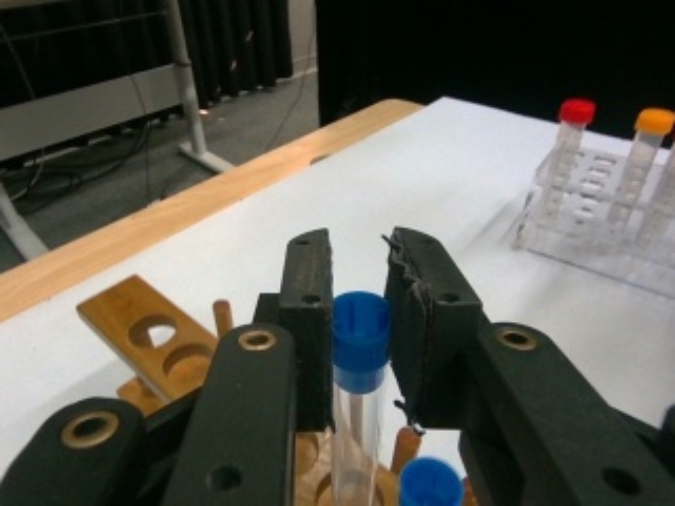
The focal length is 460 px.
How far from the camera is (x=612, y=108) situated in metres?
1.018

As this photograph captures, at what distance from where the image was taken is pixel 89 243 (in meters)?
0.448

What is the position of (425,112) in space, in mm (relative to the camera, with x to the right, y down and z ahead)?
(125, -201, 662)

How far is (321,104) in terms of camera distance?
5.377 ft

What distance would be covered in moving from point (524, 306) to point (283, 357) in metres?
0.318

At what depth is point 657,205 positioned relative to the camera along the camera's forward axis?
329 mm

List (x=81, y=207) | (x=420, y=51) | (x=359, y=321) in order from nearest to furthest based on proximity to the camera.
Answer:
(x=359, y=321) < (x=420, y=51) < (x=81, y=207)

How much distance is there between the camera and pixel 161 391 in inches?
7.42

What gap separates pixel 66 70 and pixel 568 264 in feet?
6.356

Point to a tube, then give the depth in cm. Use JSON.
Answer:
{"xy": [355, 407], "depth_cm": 10.1}

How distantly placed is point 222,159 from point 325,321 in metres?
1.964

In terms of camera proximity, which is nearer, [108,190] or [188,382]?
[188,382]

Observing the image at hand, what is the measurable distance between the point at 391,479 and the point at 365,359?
9.0cm

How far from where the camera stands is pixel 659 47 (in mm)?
909

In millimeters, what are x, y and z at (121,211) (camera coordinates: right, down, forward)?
(-785, -150, 1623)

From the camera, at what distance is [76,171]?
6.131 ft

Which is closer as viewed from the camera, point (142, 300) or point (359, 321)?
point (359, 321)

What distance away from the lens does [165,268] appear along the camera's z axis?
38.5 centimetres
